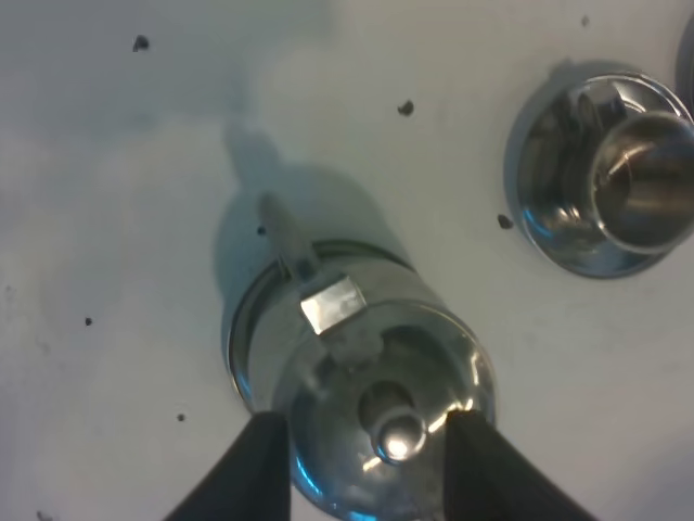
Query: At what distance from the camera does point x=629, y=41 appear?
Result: 29.2 centimetres
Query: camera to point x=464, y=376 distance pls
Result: 21.1 centimetres
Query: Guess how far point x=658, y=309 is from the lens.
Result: 32.6 centimetres
